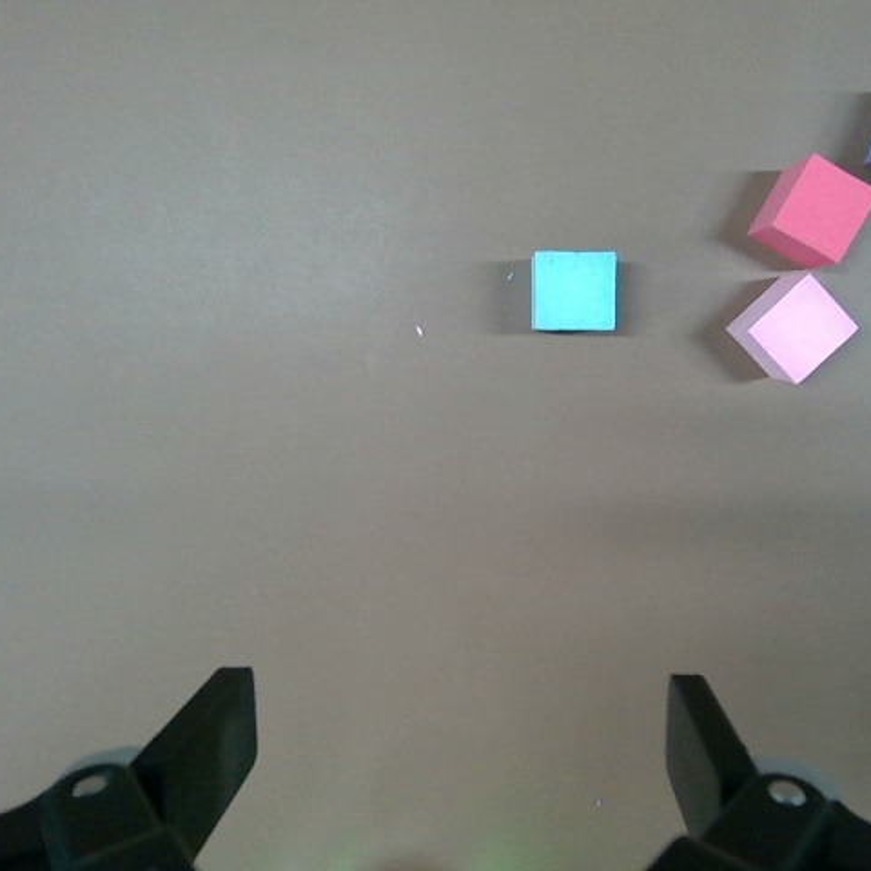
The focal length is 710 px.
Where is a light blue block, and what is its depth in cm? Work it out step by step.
Location: (576, 282)
Edge pixels: (532, 291), (616, 291)
Apparent size = 616 - 532 = 84 px
True size: about 6.4 cm
Distance from the camera = focal length * true size / apparent size = 710 * 6.4 / 84 = 54.1 cm
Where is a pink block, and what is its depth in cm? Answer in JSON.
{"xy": [817, 207], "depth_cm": 52.4}
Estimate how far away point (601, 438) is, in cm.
61.7
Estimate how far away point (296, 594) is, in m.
0.643
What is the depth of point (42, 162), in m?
0.579
